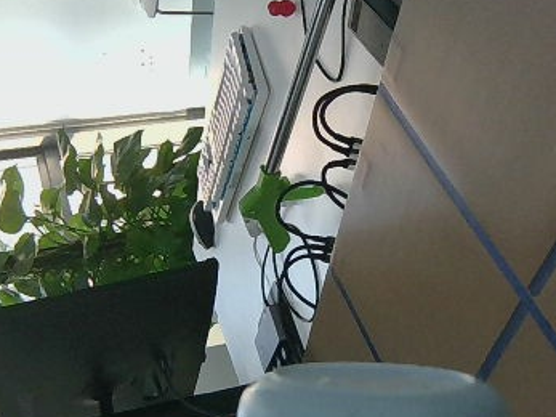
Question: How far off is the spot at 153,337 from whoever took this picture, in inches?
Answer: 42.4 in

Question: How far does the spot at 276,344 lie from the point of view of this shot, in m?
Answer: 1.191 m

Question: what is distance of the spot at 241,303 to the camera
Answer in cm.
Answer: 143.1 cm

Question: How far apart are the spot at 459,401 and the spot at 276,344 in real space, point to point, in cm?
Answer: 106.9 cm

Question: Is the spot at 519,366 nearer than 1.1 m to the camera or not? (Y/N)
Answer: Y

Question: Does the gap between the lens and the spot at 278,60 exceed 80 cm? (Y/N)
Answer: Y

